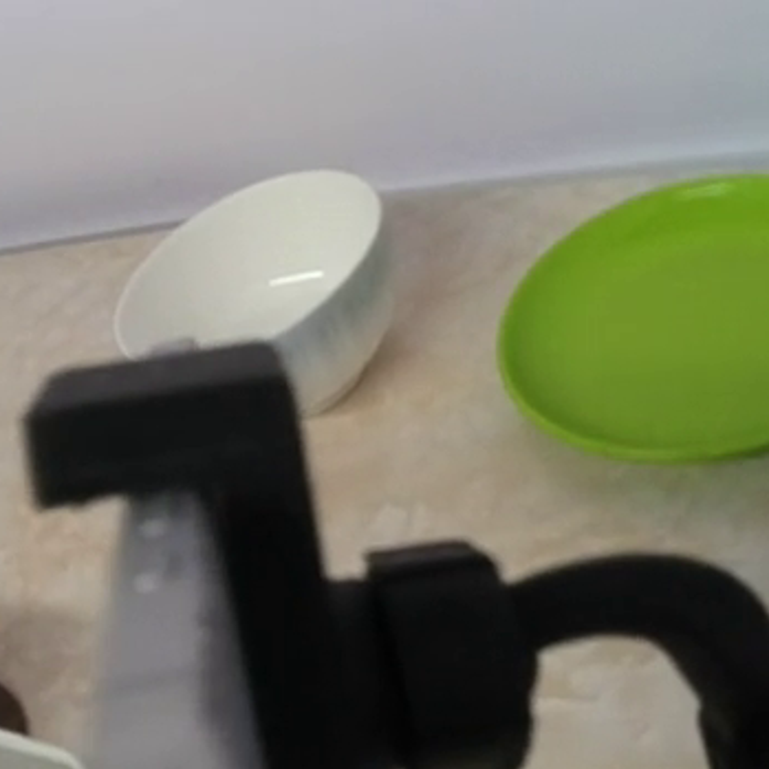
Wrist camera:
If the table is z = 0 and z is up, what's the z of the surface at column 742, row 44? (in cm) Approx. 4.1 cm
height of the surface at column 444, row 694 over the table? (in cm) Approx. 19.6 cm
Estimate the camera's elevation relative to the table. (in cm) Approx. 28.1 cm
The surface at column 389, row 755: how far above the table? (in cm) Approx. 19.1 cm
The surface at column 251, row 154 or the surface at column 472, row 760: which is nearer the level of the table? The surface at column 251, row 154
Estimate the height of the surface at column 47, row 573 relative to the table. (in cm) Approx. 0.0 cm
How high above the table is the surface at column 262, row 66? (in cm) Approx. 7.1 cm
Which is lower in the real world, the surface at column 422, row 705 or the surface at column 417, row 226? The surface at column 417, row 226
